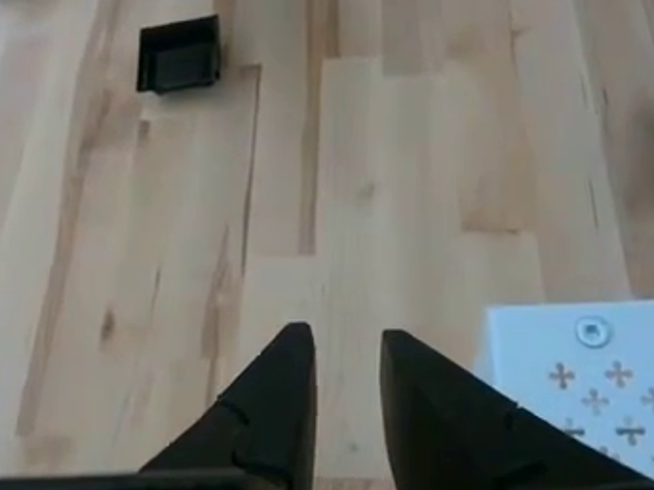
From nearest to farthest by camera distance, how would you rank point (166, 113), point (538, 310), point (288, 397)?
point (288, 397), point (538, 310), point (166, 113)

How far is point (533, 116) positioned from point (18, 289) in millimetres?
352

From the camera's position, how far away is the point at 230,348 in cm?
35.8

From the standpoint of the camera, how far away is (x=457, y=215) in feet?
1.239

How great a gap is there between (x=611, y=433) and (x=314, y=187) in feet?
0.842

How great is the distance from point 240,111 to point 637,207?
0.260m

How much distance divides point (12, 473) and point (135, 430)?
76mm

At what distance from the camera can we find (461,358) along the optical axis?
34.0 cm

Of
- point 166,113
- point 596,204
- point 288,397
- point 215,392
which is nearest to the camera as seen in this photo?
point 288,397

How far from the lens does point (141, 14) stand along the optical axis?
1.586 feet

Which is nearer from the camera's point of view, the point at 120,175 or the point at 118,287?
the point at 118,287

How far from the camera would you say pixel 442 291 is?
0.358 meters

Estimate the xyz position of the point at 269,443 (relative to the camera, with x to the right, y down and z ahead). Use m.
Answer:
(-0.006, 0.021, 0.065)

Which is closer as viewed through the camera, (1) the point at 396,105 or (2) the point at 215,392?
(2) the point at 215,392

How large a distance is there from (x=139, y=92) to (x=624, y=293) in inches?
13.55

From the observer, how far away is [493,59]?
0.425 metres

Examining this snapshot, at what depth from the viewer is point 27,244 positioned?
1.326 feet

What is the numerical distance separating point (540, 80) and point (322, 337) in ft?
0.733

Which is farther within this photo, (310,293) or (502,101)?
(502,101)

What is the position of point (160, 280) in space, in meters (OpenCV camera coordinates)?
(-0.105, 0.022, 0.381)

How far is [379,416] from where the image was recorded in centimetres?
33.2

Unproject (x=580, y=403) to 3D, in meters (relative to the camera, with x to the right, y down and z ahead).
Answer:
(0.072, 0.045, 0.178)

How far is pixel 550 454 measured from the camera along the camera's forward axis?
0.214 ft
